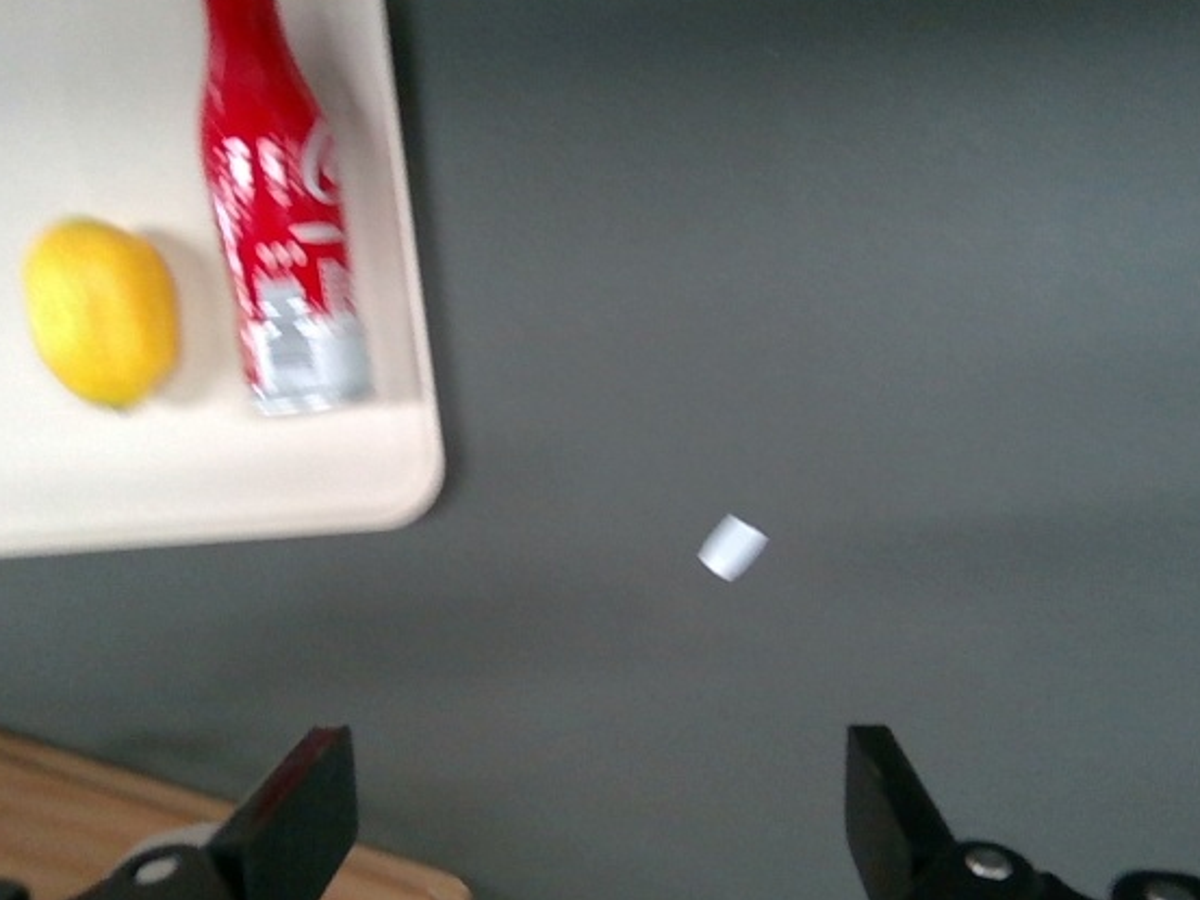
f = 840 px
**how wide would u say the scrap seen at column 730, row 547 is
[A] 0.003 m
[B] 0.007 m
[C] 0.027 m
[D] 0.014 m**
[C]

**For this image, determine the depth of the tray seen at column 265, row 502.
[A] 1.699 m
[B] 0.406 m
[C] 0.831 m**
[B]

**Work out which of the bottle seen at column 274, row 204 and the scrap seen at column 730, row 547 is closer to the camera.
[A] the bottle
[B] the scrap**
[A]

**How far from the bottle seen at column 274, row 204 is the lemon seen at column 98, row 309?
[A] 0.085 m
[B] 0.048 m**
[A]

